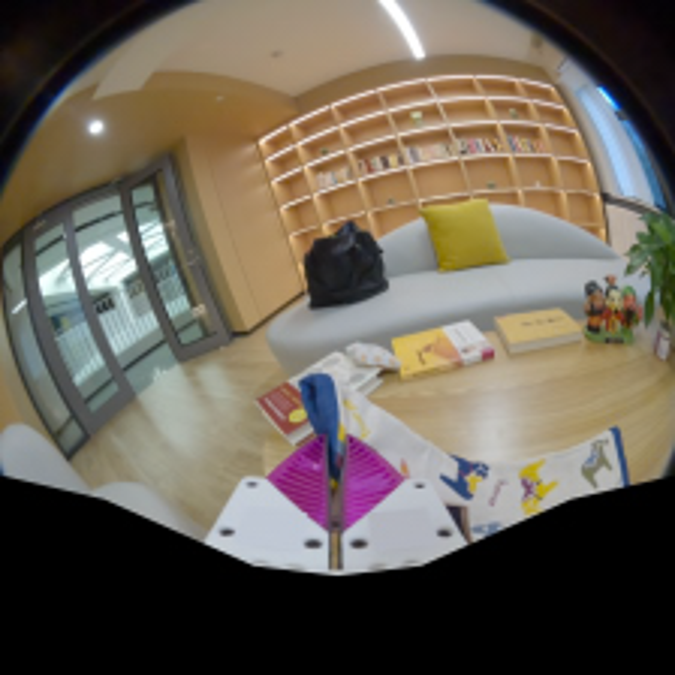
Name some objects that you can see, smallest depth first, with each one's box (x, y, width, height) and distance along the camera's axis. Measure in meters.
- yellow book: [494, 307, 88, 46]; 0.450 m
- red book: [256, 383, 57, 63]; 0.465 m
- yellow book: [392, 322, 102, 58]; 0.512 m
- grey sofa: [265, 205, 362, 169]; 1.016 m
- black bag: [304, 220, 85, 87]; 1.085 m
- yellow pillow: [419, 199, 90, 72]; 1.172 m
- glass door: [121, 157, 111, 205]; 2.285 m

